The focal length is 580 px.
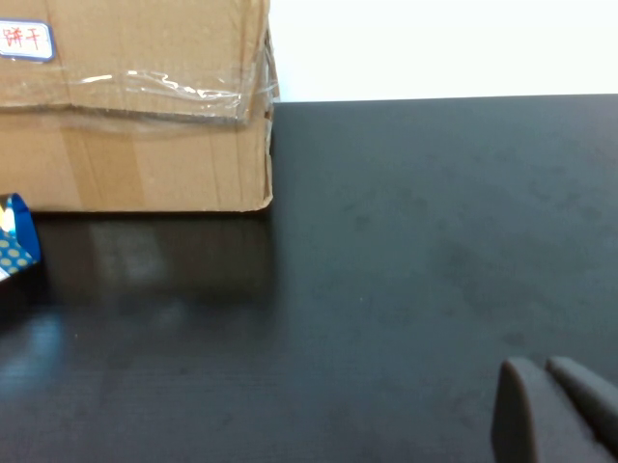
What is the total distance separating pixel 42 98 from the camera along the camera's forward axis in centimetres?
38.5

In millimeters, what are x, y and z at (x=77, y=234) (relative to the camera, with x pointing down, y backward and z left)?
(-7, -438, 170)

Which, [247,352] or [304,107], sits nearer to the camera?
[247,352]

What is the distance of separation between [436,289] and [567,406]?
311 millimetres

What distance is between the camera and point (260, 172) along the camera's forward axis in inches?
17.46

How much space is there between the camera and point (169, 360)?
348mm

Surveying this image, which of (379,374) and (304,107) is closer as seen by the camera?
(379,374)

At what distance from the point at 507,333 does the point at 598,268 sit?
4.08 inches

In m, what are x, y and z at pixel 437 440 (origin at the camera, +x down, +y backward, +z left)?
(0.105, -0.314, -0.070)

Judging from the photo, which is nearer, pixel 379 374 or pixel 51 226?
pixel 379 374

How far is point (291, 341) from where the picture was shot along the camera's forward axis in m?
0.362

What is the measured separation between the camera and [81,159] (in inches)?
16.77

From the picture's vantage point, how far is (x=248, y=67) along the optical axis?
1.218ft

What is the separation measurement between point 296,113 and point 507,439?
0.513m

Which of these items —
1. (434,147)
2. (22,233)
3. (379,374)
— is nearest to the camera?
(379,374)

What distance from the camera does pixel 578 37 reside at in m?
0.623

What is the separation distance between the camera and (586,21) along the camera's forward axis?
61.3 cm

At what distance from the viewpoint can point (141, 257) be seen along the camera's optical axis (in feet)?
1.380

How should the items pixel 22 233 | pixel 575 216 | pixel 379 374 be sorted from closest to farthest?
1. pixel 379 374
2. pixel 22 233
3. pixel 575 216

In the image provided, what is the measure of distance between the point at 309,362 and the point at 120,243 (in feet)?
0.576

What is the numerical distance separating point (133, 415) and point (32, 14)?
9.42 inches

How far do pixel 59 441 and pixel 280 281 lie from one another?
16.6 cm

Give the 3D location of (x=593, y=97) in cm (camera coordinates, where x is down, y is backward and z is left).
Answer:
(-15.9, -64.0, -31.0)
